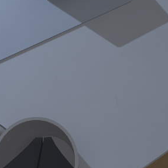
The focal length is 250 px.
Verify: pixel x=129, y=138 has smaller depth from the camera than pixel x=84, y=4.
Yep
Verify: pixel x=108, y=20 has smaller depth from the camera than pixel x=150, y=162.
Nope
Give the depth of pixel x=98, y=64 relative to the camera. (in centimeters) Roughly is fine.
38
